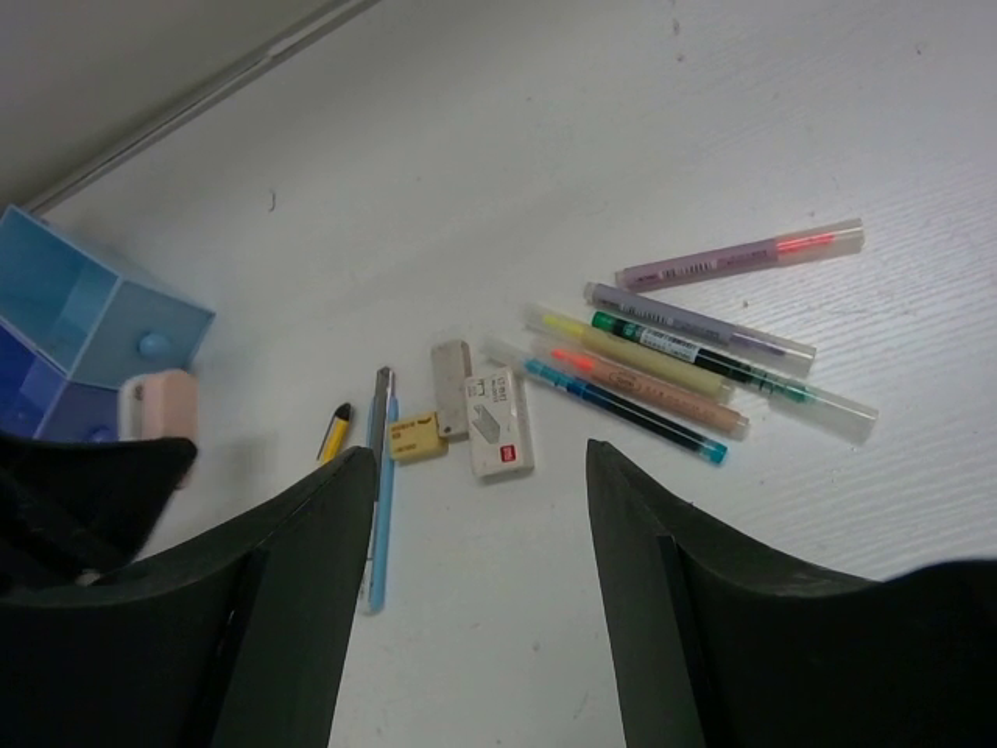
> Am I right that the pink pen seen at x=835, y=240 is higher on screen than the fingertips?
yes
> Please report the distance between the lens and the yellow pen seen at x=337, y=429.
roughly 374 mm
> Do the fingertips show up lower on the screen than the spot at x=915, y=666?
no
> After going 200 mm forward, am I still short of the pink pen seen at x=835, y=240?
no
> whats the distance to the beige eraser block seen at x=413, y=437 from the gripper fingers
roughly 208 mm
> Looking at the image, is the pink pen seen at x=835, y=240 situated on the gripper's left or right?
right
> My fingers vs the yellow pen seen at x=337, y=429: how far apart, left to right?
94 mm left
